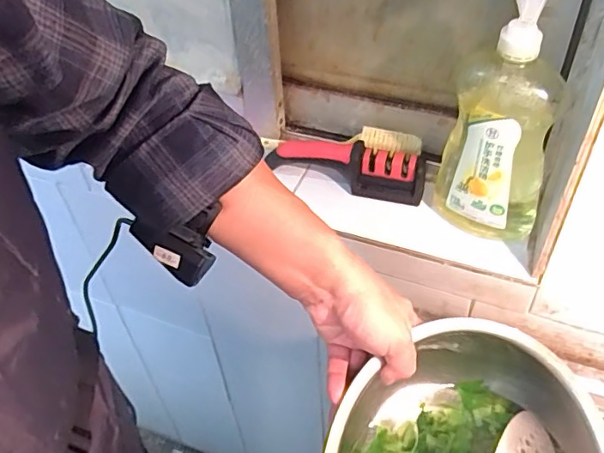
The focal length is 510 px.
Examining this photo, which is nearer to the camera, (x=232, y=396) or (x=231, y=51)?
(x=231, y=51)

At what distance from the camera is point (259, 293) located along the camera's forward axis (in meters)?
0.775

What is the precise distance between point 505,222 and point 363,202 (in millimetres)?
170

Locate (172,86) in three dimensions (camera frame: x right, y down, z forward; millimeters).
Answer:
(-96, -106, 384)

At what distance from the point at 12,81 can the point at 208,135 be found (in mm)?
131

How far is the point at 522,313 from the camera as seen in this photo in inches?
22.49

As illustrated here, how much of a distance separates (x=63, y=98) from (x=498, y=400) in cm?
47.3

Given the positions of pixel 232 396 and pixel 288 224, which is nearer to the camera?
pixel 288 224

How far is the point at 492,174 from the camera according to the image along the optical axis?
0.496 meters

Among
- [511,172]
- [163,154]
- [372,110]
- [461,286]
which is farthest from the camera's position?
[372,110]

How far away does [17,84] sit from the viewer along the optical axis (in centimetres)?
29.8

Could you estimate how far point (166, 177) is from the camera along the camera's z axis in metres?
0.386

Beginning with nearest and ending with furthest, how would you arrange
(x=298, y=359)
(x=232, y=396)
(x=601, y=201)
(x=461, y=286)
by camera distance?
(x=601, y=201) < (x=461, y=286) < (x=298, y=359) < (x=232, y=396)

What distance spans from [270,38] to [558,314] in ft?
1.484

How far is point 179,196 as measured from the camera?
390 millimetres

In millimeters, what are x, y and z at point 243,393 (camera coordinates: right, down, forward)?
(-105, 303, 1008)

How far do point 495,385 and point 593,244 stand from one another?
166mm

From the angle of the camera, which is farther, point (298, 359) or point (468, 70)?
point (298, 359)

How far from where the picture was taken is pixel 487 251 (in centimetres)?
55.9

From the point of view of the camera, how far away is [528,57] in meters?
0.408

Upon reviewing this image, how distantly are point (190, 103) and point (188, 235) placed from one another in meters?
0.107

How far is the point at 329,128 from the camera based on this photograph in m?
0.691

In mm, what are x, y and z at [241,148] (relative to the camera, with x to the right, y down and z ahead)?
(-46, -61, 395)
